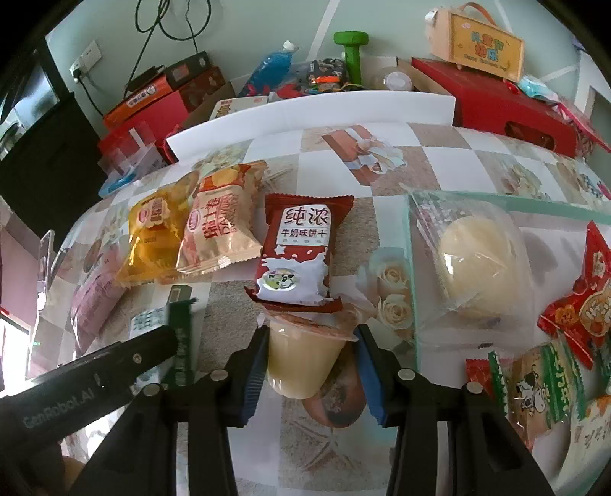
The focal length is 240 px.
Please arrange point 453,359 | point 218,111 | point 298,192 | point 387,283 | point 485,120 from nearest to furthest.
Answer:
1. point 453,359
2. point 387,283
3. point 298,192
4. point 485,120
5. point 218,111

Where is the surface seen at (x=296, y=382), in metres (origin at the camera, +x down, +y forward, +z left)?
(0.054, 0.104, 0.006)

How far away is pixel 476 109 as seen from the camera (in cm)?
22.2

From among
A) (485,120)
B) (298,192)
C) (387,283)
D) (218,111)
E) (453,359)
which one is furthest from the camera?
(218,111)

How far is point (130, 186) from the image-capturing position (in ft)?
0.880

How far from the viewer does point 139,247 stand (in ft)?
0.475

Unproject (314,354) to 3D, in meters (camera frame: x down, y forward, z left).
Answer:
(0.039, 0.103, -0.002)

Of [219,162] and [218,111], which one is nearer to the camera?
[219,162]

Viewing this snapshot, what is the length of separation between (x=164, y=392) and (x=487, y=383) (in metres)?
0.148

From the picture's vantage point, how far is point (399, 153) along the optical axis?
189 mm

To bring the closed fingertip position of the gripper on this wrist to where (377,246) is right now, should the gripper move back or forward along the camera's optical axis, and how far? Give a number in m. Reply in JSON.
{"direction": "forward", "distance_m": 0.023}

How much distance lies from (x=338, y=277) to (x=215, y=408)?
106 millimetres

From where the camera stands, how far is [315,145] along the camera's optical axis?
213mm

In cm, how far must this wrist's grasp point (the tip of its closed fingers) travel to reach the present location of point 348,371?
3.0

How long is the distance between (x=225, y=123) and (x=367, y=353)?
307 mm

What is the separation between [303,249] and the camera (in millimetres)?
133

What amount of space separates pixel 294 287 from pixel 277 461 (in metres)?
0.100

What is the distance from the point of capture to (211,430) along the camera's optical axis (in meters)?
0.049

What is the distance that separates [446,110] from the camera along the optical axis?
0.677 ft

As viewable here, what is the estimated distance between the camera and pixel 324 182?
0.614 ft

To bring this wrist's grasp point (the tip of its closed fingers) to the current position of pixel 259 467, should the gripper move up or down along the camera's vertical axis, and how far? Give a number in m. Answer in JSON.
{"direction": "down", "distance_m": 0.075}

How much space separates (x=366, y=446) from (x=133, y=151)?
0.614 m

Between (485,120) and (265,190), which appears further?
(485,120)

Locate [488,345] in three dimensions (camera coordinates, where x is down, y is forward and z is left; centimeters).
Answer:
(4.2, 9.5, -9.8)

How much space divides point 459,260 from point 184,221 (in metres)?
0.189

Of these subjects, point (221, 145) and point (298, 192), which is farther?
point (221, 145)

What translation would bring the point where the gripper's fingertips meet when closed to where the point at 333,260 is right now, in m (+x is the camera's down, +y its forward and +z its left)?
(-0.042, 0.024, -0.015)
